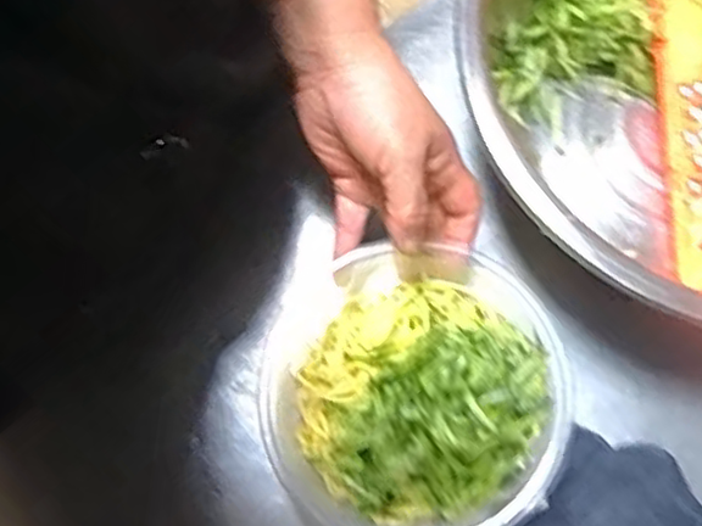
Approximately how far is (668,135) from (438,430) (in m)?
0.260

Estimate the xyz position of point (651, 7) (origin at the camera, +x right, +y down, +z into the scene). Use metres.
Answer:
(0.203, -0.173, 0.522)

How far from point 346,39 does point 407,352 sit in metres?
0.176

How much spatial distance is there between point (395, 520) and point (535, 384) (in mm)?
107

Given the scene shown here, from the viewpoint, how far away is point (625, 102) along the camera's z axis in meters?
0.536

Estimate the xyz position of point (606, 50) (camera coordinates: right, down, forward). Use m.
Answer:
(0.173, -0.144, 0.524)

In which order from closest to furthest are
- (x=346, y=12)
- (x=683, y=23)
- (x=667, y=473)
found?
1. (x=346, y=12)
2. (x=667, y=473)
3. (x=683, y=23)

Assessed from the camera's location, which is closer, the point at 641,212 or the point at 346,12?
the point at 346,12

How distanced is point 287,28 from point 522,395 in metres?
0.230

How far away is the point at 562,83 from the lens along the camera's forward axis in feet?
1.788

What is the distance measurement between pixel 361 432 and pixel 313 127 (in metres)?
0.166

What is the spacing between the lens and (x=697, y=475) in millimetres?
492

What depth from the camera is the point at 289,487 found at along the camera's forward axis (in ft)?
1.583

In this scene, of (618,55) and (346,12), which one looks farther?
(618,55)

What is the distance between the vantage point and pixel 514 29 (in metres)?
0.527

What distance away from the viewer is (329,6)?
385 millimetres

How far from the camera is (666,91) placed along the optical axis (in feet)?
1.688

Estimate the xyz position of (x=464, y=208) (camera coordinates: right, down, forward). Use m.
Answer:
(0.064, -0.031, 0.440)

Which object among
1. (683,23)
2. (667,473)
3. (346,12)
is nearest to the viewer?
(346,12)

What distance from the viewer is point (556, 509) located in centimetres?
44.0

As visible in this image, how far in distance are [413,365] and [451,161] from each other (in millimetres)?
115

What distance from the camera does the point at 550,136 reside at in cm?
53.6

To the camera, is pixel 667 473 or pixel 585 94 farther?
pixel 585 94
